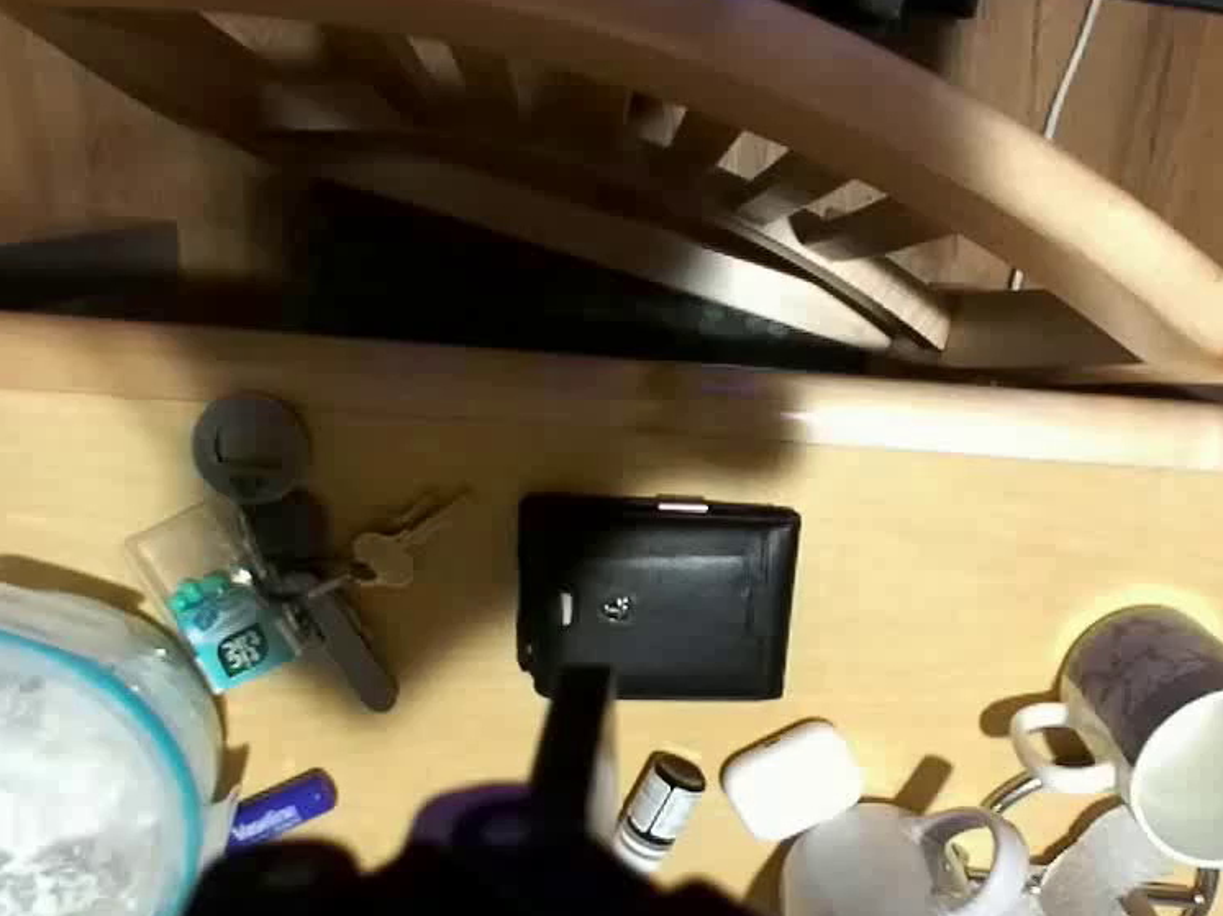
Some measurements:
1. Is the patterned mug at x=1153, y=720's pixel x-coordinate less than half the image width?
No
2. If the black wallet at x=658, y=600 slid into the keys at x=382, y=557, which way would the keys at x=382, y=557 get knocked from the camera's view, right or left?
Left
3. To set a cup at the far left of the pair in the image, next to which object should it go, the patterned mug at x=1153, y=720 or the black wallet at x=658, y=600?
The black wallet
